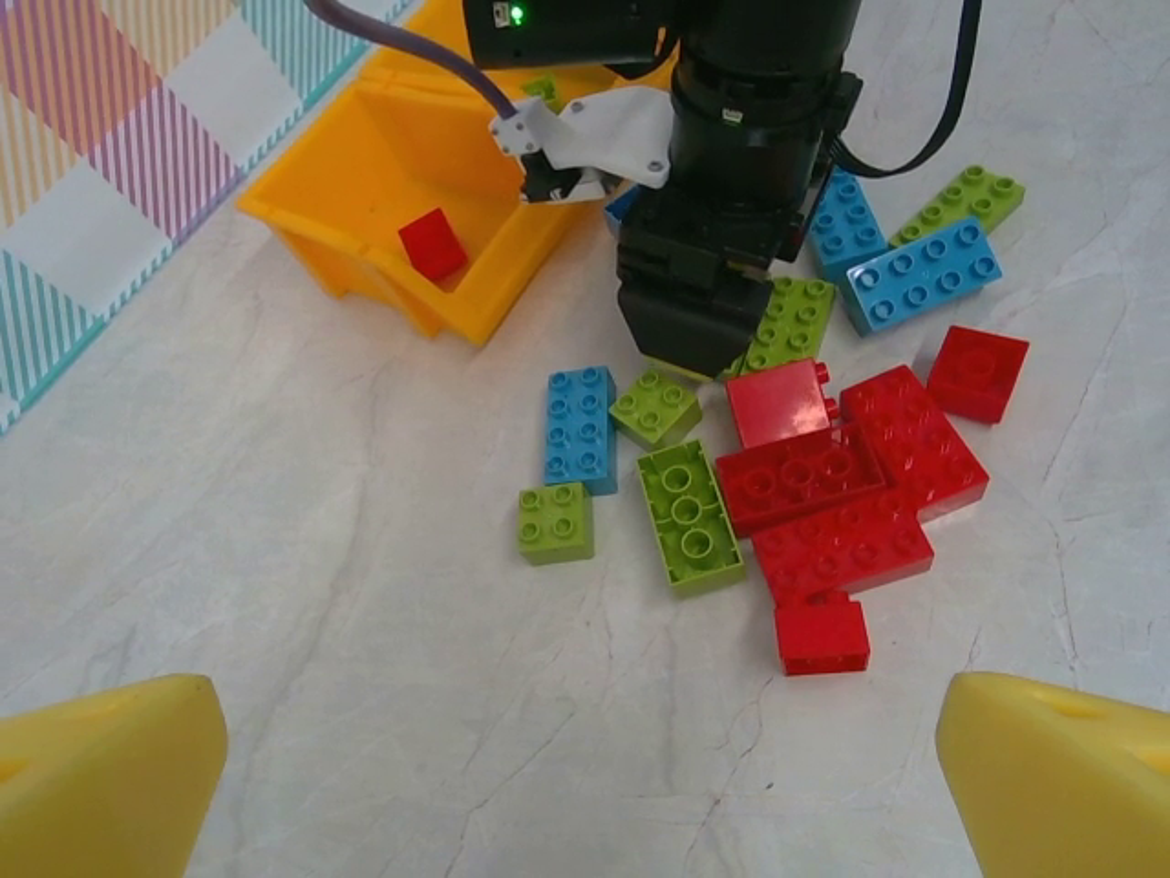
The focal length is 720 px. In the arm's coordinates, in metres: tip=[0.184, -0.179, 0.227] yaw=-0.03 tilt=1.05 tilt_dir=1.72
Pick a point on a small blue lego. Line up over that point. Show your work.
Small blue lego: pixel (582, 438)
Where the gripper would land: (749, 828)
Error right in the image ≈ -0.055 m
Error up in the image ≈ 0.166 m
Image right, in the arm's axes = (cos(yaw), sin(yaw)) = (cos(-0.03), sin(-0.03)) = (1.000, -0.030)
Image up, in the arm's axes = (-sin(yaw), cos(yaw)) = (0.030, 1.000)
Move = error right · image right + error up · image up = -0.055 · (1.000, -0.030) + 0.166 · (0.030, 1.000) = (-0.050, 0.168) m
New position = tip + move = (0.184, -0.179) + (-0.050, 0.168) = (0.134, -0.011) m
Length of the move = √((-0.050)² + 0.168²) = 0.175 m
Lined up to begin with (within 0.02 m)? 0.175 ≥ 0.02, so no
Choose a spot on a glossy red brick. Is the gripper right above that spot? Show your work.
Glossy red brick: pixel (973, 379)
Where the gripper would land: (749, 828)
Error right in the image ≈ 0.117 m
Error up in the image ≈ 0.162 m
Image right, in the arm's axes = (cos(yaw), sin(yaw)) = (cos(-0.03), sin(-0.03)) = (1.000, -0.030)
Image up, in the arm's axes = (-sin(yaw), cos(yaw)) = (0.030, 1.000)
Move = error right · image right + error up · image up = 0.117 · (1.000, -0.030) + 0.162 · (0.030, 1.000) = (0.122, 0.158) m
New position = tip + move = (0.184, -0.179) + (0.122, 0.158) = (0.306, -0.021) m
Length of the move = √(0.122² + 0.158²) = 0.200 m
Lined up (within 0.02 m)? 0.200 ≥ 0.02, so no
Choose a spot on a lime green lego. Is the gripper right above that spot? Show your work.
Lime green lego: pixel (688, 513)
Where the gripper would land: (749, 828)
Error right in the image ≈ -0.010 m
Error up in the image ≈ 0.124 m
Image right, in the arm's axes = (cos(yaw), sin(yaw)) = (cos(-0.03), sin(-0.03)) = (1.000, -0.030)
Image up, in the arm's axes = (-sin(yaw), cos(yaw)) = (0.030, 1.000)
Move = error right · image right + error up · image up = -0.010 · (1.000, -0.030) + 0.124 · (0.030, 1.000) = (-0.006, 0.124) m
New position = tip + move = (0.184, -0.179) + (-0.006, 0.124) = (0.178, -0.055) m
Length of the move = √((-0.006)² + 0.124²) = 0.124 m
Lined up (within 0.02 m)? 0.124 ≥ 0.02, so no
